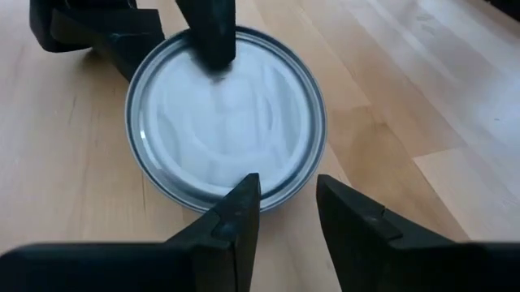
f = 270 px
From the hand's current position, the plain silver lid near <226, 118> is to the left.
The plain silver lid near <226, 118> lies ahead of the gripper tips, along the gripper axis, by 2.3 centimeters.
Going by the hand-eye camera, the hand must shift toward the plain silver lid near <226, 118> up.
